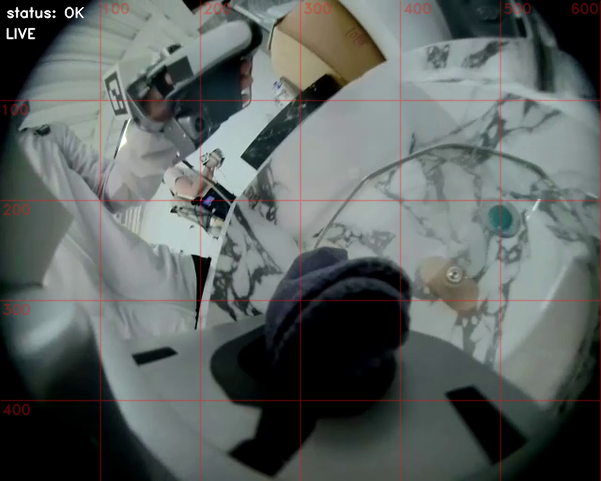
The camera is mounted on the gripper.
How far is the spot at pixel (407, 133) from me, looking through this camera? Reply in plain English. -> The spot at pixel (407, 133) has a depth from the camera of 0.192 m.
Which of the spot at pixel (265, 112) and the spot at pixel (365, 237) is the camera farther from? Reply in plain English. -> Between the spot at pixel (365, 237) and the spot at pixel (265, 112), the one that lies farther from the camera is the spot at pixel (265, 112).
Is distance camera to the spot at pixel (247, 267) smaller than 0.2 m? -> yes
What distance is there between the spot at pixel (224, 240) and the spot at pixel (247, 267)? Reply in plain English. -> Between the spot at pixel (224, 240) and the spot at pixel (247, 267), the distance is 0.039 m.
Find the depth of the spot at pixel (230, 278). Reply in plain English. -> The distance from the camera to the spot at pixel (230, 278) comes out to 0.118 m.
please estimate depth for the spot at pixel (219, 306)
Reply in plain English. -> The spot at pixel (219, 306) lies at roughly 0.093 m from the camera.
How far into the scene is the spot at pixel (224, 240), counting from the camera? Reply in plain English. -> Relative to the camera, the spot at pixel (224, 240) sits at a depth of 0.141 m.
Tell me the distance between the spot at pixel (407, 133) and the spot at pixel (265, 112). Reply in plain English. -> Straight-line distance, the spot at pixel (407, 133) to the spot at pixel (265, 112): 1.203 m.
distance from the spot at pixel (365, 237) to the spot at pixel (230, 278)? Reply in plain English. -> The direct distance between the spot at pixel (365, 237) and the spot at pixel (230, 278) works out to 0.197 m.
